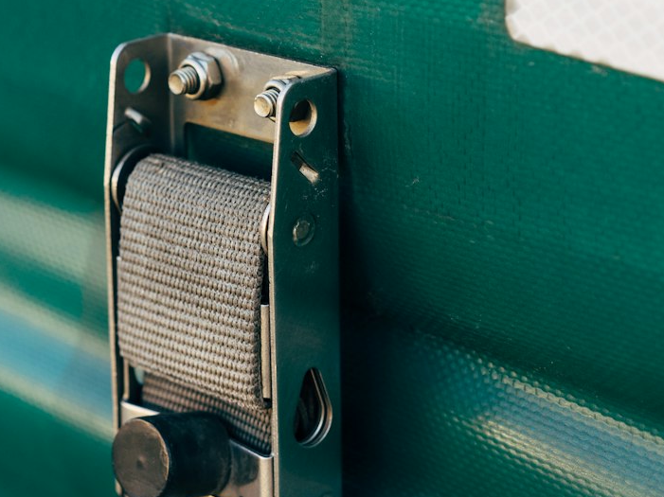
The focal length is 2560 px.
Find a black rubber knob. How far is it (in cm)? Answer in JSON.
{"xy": [171, 457], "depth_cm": 57.1}
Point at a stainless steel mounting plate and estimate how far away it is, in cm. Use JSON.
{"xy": [293, 315], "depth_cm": 56.3}
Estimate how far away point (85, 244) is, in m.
0.648
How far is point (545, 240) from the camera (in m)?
0.533
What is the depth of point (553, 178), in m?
0.526
